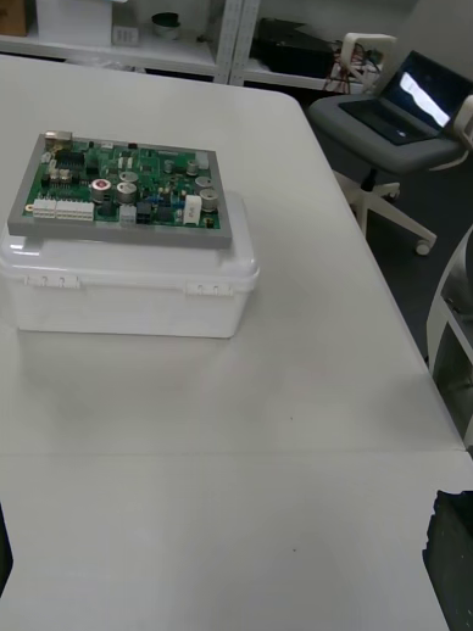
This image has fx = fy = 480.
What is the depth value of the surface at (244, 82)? It's roughly 273.8 cm from the lens.
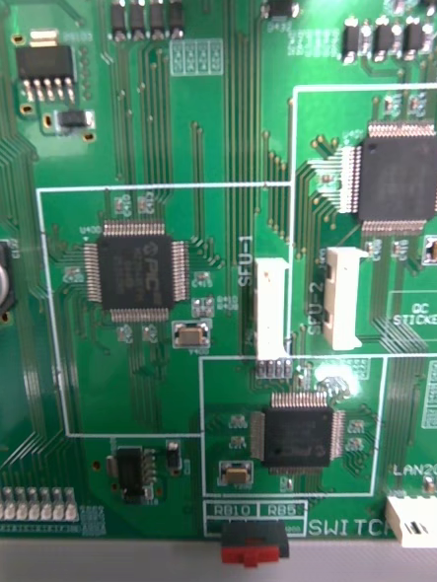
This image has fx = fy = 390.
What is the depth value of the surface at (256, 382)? It's roughly 5.5 cm from the lens.
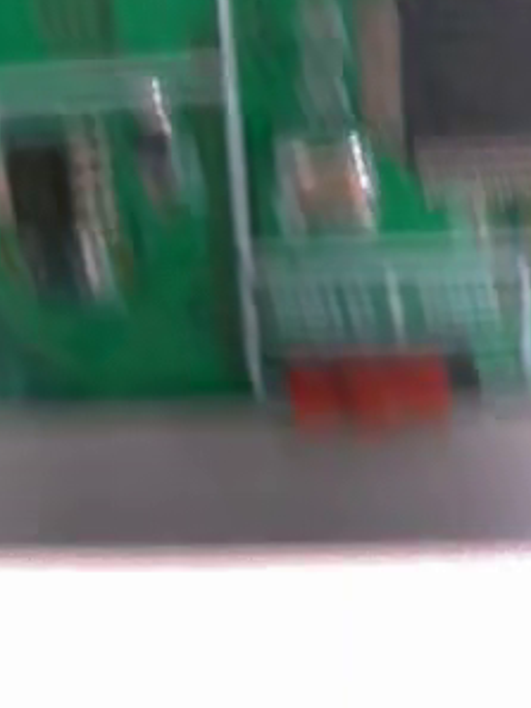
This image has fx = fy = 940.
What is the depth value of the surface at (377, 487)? It's roughly 5.7 cm from the lens.
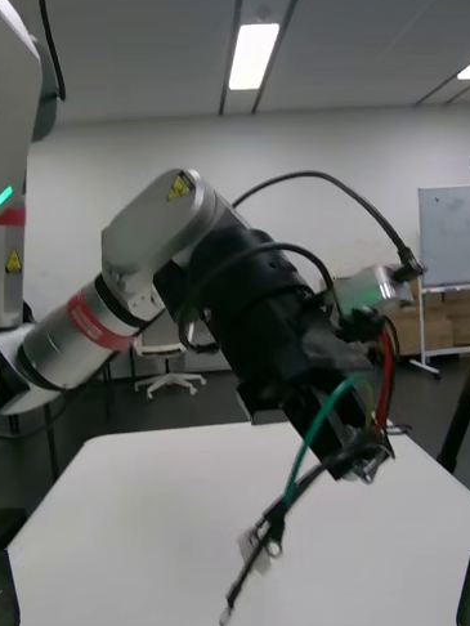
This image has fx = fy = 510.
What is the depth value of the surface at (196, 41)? It's roughly 397.7 cm from the lens.
